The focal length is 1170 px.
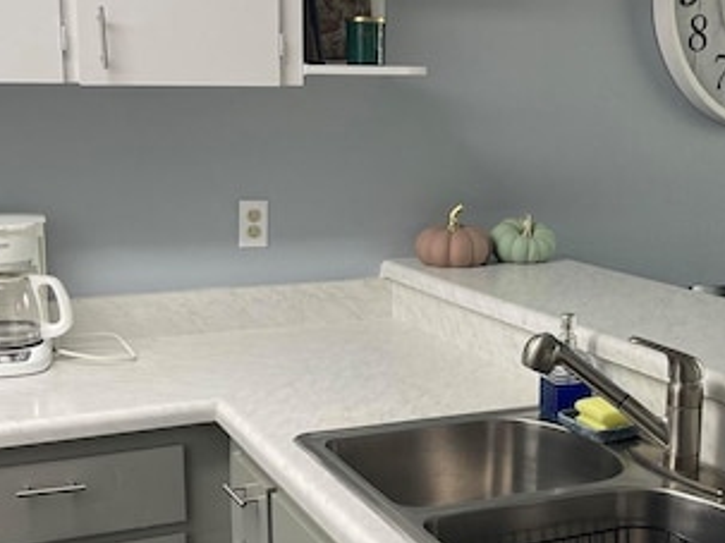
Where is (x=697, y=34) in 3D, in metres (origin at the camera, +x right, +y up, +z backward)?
(0.89, 0.62, -3.08)

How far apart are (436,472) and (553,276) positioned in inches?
32.1

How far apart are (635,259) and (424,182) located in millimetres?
673

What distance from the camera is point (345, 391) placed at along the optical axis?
7.03ft

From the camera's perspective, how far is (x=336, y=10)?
2657 mm

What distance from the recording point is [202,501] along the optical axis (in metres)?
2.16

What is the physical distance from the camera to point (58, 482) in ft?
6.69

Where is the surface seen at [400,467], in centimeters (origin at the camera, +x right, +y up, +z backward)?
(6, -32, -190)

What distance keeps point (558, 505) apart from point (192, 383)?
91cm

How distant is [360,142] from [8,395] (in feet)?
3.43

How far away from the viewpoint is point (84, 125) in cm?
254

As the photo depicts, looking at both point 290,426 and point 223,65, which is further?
point 223,65

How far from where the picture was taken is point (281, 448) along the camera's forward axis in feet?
5.89

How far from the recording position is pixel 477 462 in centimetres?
194

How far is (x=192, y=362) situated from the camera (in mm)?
2416

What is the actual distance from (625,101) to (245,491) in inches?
63.8

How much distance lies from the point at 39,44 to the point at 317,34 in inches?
22.2

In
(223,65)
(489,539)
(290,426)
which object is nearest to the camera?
(489,539)

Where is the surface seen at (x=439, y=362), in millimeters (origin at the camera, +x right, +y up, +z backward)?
(159, -189, -2400)

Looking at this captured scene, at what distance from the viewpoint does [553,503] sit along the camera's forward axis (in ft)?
5.09

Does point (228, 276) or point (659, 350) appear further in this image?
point (228, 276)

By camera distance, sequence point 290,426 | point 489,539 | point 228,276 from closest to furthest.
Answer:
point 489,539 → point 290,426 → point 228,276

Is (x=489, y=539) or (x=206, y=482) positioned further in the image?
(x=206, y=482)
